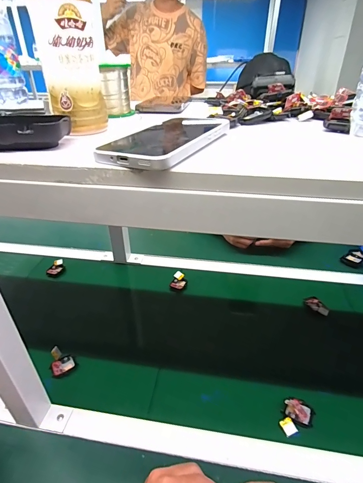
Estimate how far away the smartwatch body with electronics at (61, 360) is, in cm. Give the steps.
Edge pixels: (57, 346), (57, 378)
Physical size ≈ 6.1 cm
Size in the image = 378 − 346 = 32 px
Focal length ≈ 290 px
Distance = focal length × physical size ÷ size in the image = 290 × 6.1 ÷ 32 = 55.3 cm
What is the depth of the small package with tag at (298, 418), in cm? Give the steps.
Edge pixels: (291, 397), (291, 437)
Physical size ≈ 6.3 cm
Size in the image = 437 − 397 = 40 px
Distance = focal length × physical size ÷ size in the image = 290 × 6.3 ÷ 40 = 45.7 cm
